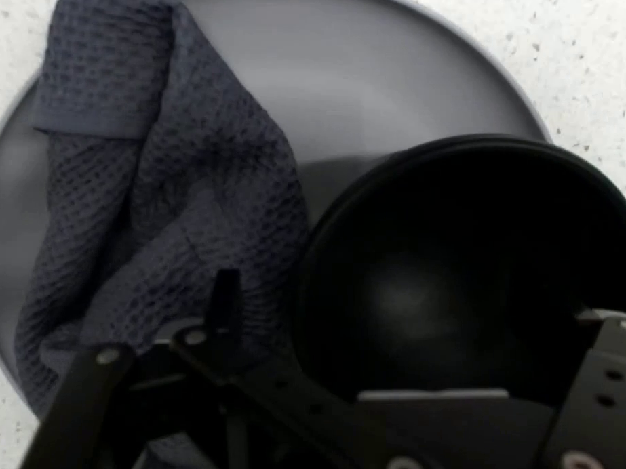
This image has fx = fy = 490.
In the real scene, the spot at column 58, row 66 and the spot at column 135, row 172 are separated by 44 mm, point to point.
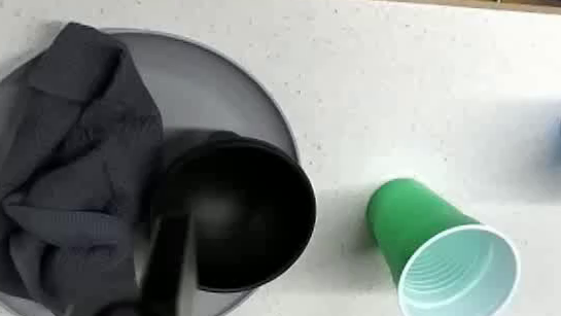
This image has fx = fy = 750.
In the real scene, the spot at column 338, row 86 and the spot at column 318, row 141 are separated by 47 mm, point to point.
